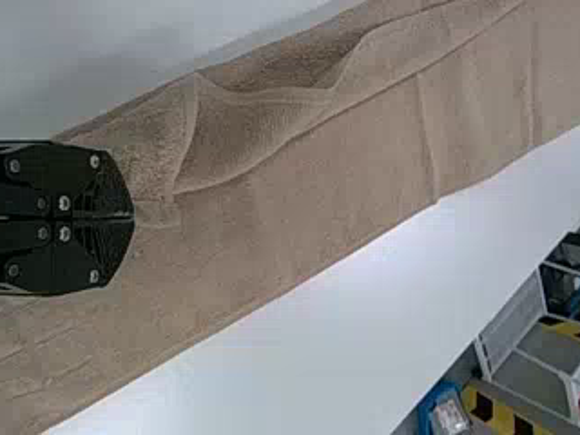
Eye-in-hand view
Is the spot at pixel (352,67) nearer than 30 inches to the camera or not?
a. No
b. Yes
b
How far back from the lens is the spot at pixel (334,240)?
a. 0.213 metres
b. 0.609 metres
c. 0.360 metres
c
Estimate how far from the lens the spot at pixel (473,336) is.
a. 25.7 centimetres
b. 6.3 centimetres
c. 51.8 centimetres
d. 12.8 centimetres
c
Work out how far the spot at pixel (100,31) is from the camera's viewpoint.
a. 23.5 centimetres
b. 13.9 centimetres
a
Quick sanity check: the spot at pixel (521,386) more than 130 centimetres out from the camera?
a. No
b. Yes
b
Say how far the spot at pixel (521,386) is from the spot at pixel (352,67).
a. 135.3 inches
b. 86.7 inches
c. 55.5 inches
b
